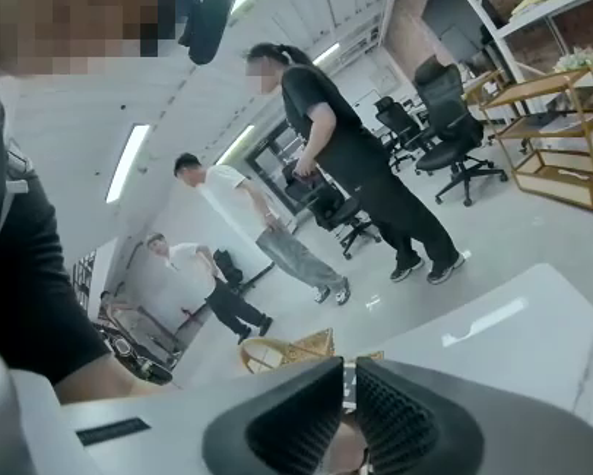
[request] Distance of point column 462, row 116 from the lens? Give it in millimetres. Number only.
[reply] 1228
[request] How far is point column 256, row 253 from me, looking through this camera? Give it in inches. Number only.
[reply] 182.3
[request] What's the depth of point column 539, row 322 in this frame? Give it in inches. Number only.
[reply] 9.9
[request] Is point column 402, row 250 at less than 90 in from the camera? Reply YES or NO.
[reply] YES
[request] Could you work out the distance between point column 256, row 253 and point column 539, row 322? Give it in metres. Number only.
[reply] 4.570
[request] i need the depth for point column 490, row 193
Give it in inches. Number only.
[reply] 50.2
